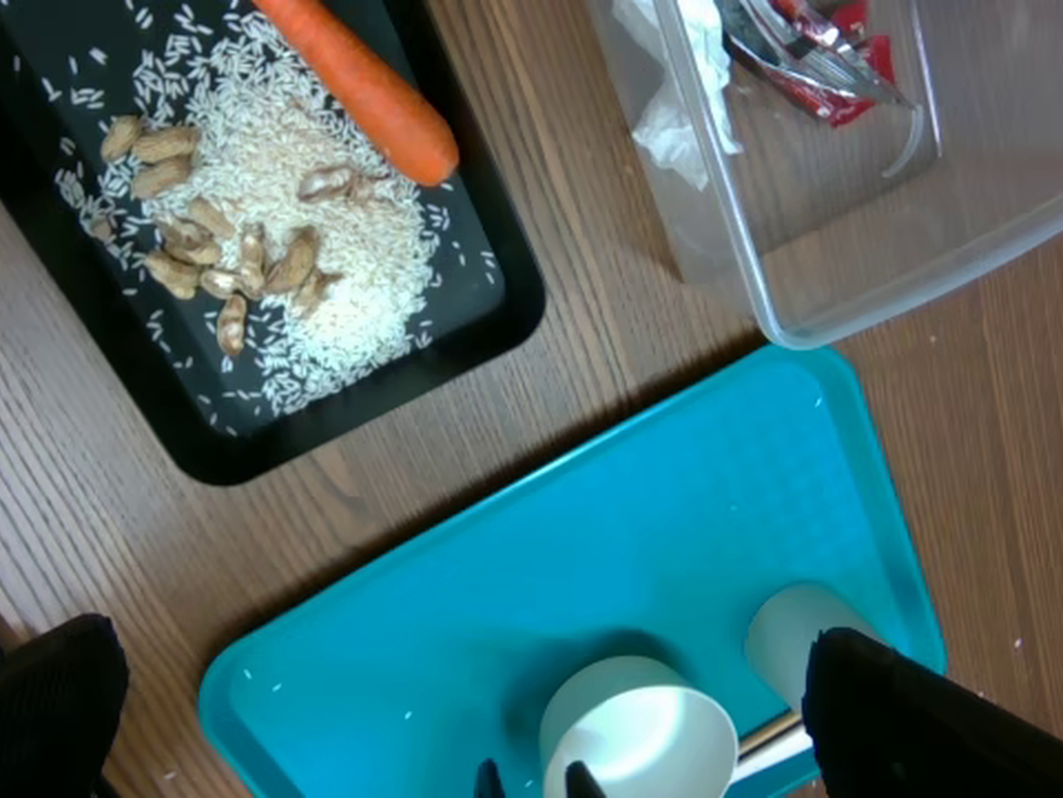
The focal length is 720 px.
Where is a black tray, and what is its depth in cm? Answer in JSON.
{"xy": [226, 440], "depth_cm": 35.9}
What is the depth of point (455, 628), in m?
0.416
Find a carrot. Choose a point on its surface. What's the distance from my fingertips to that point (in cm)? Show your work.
Where the fingertips would meet: at (460, 655), depth ~ 9.5 cm
Carrot: at (404, 125), depth ~ 31.0 cm
Ahead = object depth - fingertip depth = 31.0 - 9.5 = 21.5 cm
Right of the fingertips ~ -2.7 cm
Down from the fingertips ~ -15.3 cm
Total distance = sqrt(ahead**2 + right**2 + down**2) = sqrt(21.5**2 + (-2.7)**2 + (-15.3)**2) = 26.5 cm
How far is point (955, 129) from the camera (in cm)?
38.0
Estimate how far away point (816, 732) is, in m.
0.094
